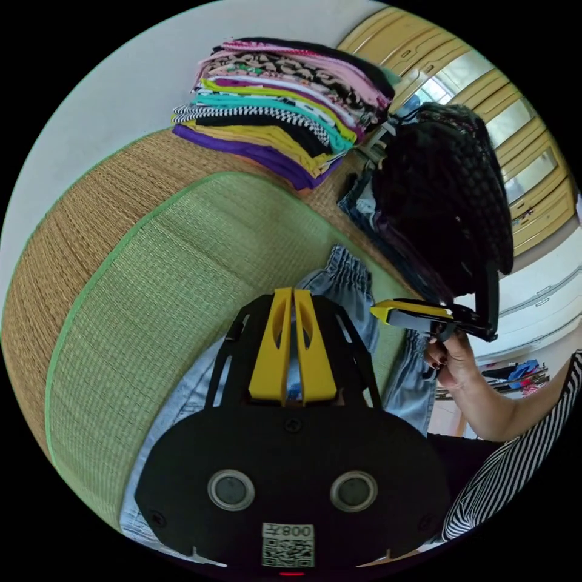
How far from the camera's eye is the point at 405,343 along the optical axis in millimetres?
315

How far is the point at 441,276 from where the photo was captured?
35.0 cm

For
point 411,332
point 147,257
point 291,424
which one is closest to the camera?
point 291,424

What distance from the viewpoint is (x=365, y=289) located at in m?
0.282

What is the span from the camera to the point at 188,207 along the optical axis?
0.683ft

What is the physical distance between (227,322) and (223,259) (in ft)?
0.278

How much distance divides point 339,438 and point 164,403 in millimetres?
195

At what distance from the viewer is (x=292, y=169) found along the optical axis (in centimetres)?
26.2

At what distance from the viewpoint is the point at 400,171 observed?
22.6 centimetres

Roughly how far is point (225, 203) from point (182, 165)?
14.1cm

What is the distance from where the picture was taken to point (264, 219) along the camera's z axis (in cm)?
26.0

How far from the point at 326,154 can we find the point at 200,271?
0.938ft

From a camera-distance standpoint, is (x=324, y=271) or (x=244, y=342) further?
(x=324, y=271)

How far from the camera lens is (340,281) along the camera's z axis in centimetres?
26.6

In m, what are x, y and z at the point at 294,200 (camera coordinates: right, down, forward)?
(0.005, -0.187, 0.304)

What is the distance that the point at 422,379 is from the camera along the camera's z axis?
29.3 centimetres

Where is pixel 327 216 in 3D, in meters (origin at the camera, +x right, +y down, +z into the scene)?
(0.074, -0.170, 0.334)

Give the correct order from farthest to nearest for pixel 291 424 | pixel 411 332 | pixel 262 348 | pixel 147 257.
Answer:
1. pixel 411 332
2. pixel 147 257
3. pixel 262 348
4. pixel 291 424

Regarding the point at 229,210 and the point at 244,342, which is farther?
the point at 229,210

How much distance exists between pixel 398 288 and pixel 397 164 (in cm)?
28.0

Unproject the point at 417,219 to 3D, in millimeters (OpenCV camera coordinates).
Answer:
(245, -151, 260)

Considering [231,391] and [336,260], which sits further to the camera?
[336,260]

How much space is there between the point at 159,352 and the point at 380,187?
0.445 m
